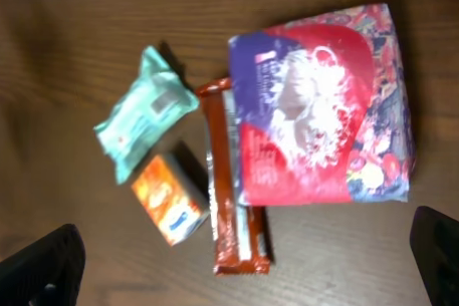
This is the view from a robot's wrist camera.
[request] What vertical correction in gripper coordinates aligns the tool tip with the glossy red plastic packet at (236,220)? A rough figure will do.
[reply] Down by 5 in
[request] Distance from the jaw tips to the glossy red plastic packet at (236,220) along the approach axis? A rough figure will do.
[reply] Approx. 6 in
